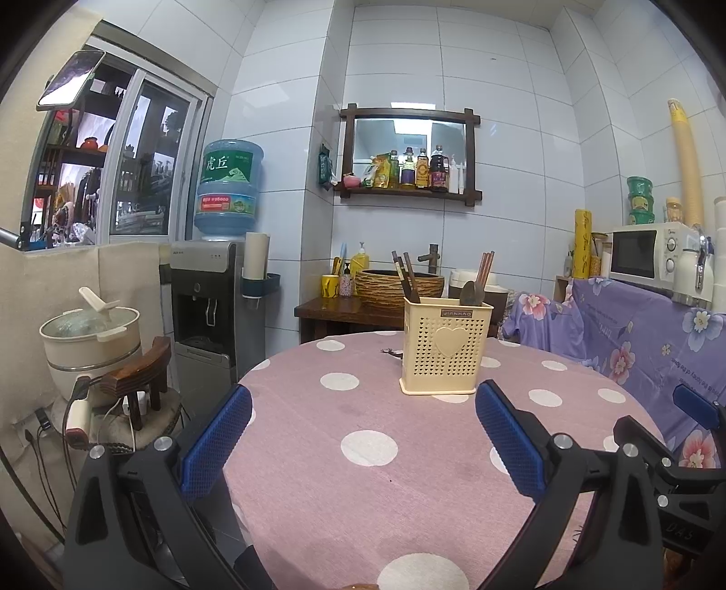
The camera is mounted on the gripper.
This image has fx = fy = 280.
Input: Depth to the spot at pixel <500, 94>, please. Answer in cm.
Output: 115.0 cm.
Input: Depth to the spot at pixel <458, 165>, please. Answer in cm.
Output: 129.7 cm.
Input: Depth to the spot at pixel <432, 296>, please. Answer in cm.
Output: 108.4 cm.
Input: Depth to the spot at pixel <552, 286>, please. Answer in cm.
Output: 131.5 cm.
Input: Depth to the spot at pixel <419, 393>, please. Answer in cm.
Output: 44.2 cm.
